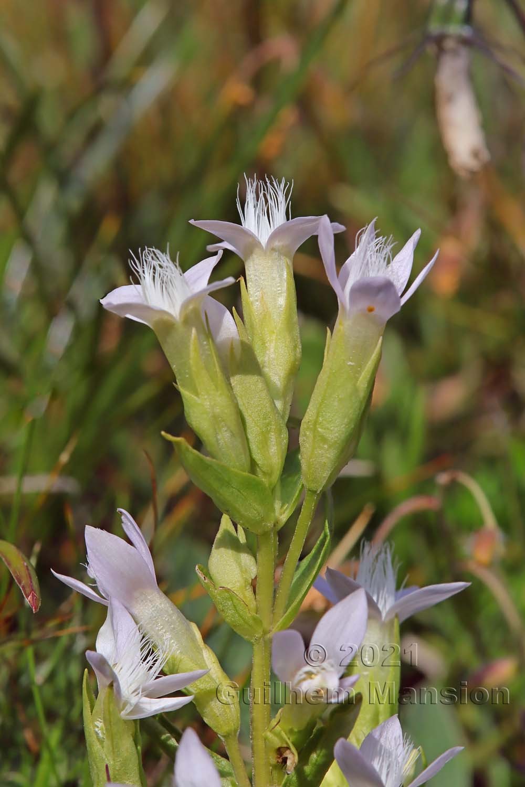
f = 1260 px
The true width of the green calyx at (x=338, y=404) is 0.6 cm.
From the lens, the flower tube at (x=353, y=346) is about 12.5 cm away.
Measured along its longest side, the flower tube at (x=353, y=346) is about 2.7 cm.
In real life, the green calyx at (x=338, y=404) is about 1.7 cm long.
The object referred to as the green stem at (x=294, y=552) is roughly 1.3 cm long.
